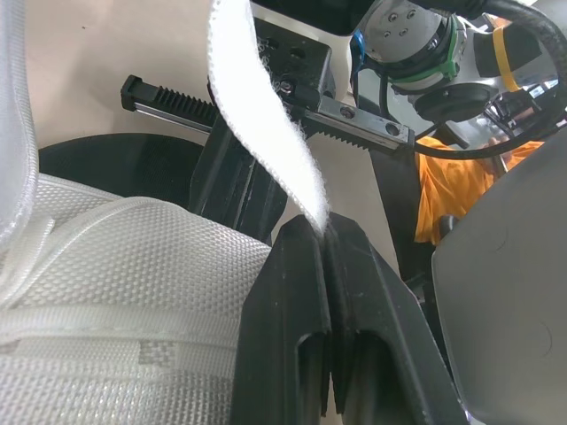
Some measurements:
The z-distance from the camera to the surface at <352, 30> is 14 centimetres.
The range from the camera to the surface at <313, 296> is 6 centimetres.
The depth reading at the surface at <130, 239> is 9 centimetres.
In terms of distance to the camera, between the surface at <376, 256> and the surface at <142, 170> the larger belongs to the surface at <142, 170>.
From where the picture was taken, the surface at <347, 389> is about 6 centimetres away.
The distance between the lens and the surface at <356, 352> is 6 centimetres.
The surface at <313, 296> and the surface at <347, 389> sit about 2 centimetres from each other.
